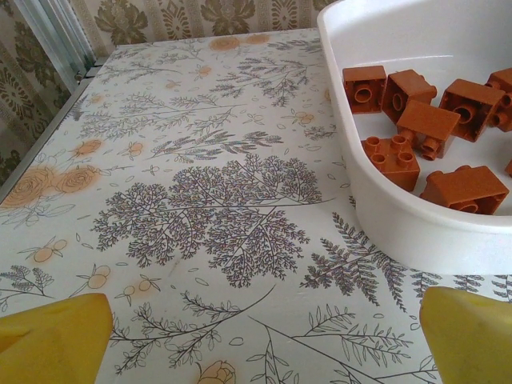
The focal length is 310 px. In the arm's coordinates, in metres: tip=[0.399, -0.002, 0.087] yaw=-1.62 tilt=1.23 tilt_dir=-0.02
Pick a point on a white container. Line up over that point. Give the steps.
White container: pixel (449, 40)
Spot straight below the gripper: (277, 370)
Error right in the picture ≈ 0.171 m
Error up in the picture ≈ 0.253 m
Picture right, in the arm's axes = (cos(yaw), sin(yaw)) = (cos(-1.62), sin(-1.62)) = (-0.049, -0.999)
Picture up, in the arm's axes = (-sin(yaw), cos(yaw)) = (0.999, -0.049)
Move = error right × picture right + error up × picture up = 0.171 × (-0.049, -0.999) + 0.253 × (0.999, -0.049) = (0.244, -0.183) m
Target = tip + move = (0.399, -0.002) + (0.244, -0.183) = (0.643, -0.185) m
Distance to move = √(0.244² + (-0.183)²) = 0.305 m
Already lined up (within 0.02 m)? 0.305 ≥ 0.02, so no
